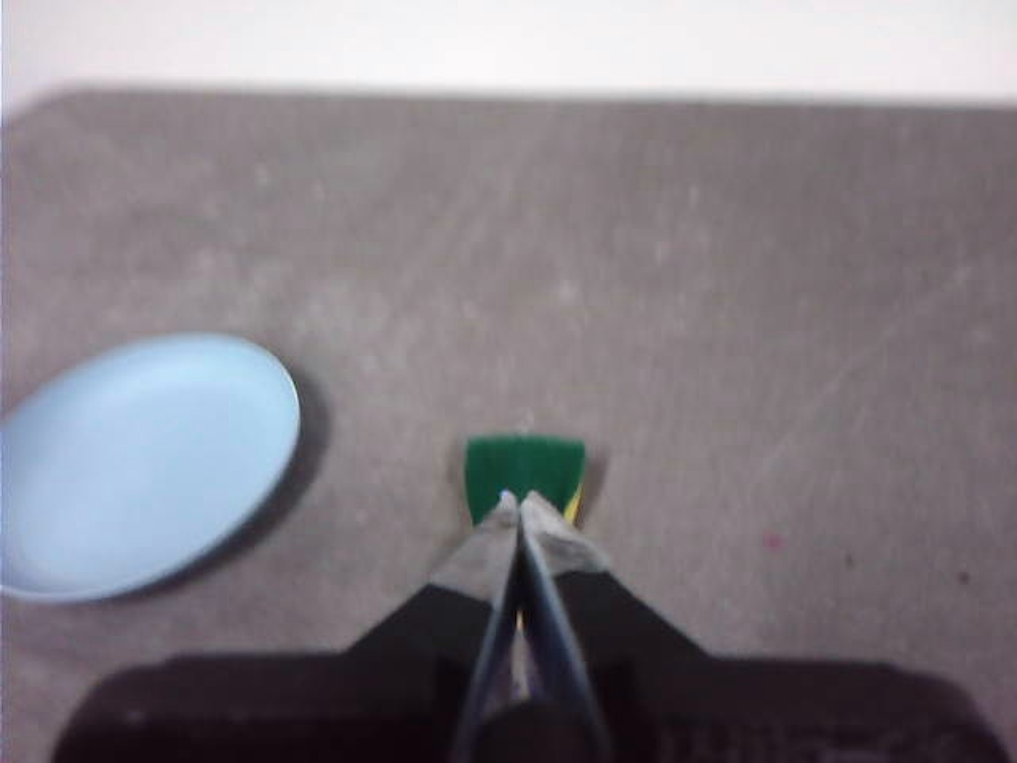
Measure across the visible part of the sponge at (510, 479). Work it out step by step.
True size ≈ 6.5 cm
Edge pixels: (464, 479), (583, 479)
Size in pixels = 583 - 464 = 119 px
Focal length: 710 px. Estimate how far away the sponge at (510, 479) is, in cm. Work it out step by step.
Depth = focal length × true size / size in pixels = 710 × 6.5 / 119 = 38.8 cm
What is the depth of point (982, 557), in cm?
36.4
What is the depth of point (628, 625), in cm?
8.7
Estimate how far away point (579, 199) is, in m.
0.628
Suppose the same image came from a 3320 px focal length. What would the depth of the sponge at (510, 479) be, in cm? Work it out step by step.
Depth = focal length × true size / size in pixels = 3320 × 6.5 / 119 = 181.3 cm
